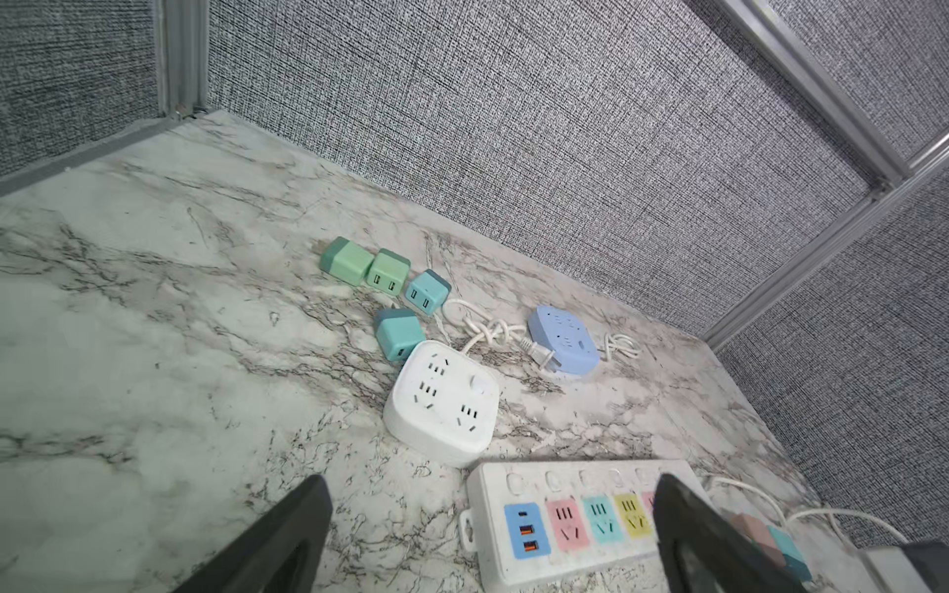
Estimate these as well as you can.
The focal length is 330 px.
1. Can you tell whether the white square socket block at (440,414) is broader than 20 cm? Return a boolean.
false
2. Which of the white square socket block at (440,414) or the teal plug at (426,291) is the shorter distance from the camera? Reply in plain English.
The white square socket block, I think.
